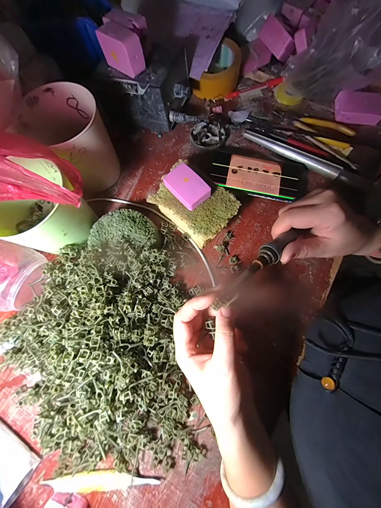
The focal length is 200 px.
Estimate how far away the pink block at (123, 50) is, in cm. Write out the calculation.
Edges: (110, 21), (133, 79)
Real size ~ 9.8 cm
Apparent size = sqrt((133 - 110)**2 + (79 - 21)**2) = 62 px
Distance = focal length * real size / apparent size = 200 * 9.8 / 62 = 31.6 cm
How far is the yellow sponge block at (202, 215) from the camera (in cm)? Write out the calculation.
Edges: (161, 180), (220, 231)
Real size ~ 13.3 cm
Apparent size = sqrt((220 - 161)**2 + (231 - 180)**2) = 78 px
Distance = focal length * real size / apparent size = 200 * 13.3 / 78 = 34.1 cm
